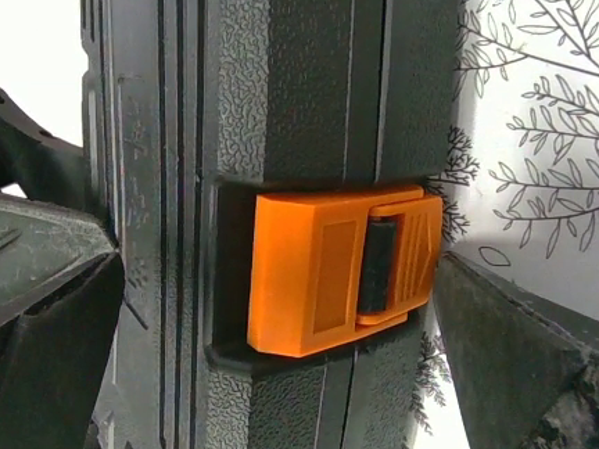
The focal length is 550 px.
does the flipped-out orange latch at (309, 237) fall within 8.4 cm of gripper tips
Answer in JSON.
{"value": true}
